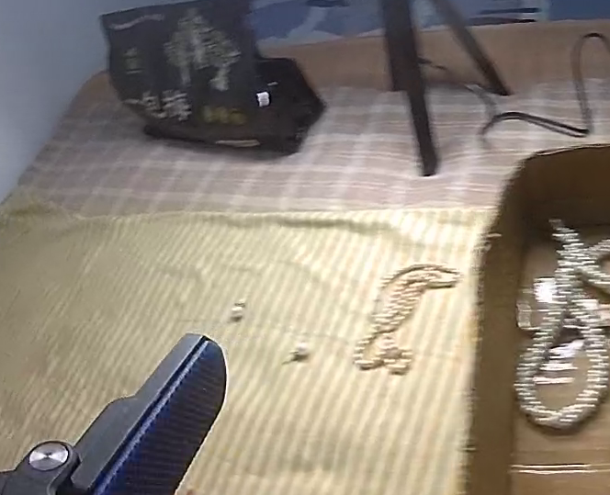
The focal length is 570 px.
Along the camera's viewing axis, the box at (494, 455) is 0.24 metres out.
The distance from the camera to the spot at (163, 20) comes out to 0.50 metres.
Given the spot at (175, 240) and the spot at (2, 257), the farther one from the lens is the spot at (2, 257).
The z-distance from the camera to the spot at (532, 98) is 0.44 metres.
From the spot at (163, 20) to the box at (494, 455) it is 0.46 metres.
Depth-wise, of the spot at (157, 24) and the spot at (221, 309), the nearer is the spot at (221, 309).
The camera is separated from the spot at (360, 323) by 0.36 metres.
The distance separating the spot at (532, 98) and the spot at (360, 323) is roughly 0.25 metres.
